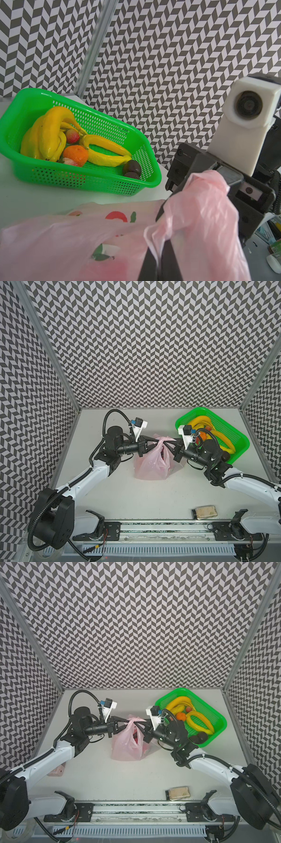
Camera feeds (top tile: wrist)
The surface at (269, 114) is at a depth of eleven centimetres.
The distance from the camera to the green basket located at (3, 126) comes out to thirty-one centimetres.
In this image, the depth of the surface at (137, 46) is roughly sixty-seven centimetres.
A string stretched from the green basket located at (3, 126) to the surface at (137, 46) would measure fifty-four centimetres.
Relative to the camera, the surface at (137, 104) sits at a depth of seventy-four centimetres.
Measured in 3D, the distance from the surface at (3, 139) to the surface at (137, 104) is fifty-two centimetres.
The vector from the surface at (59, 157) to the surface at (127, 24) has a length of fifty-five centimetres.
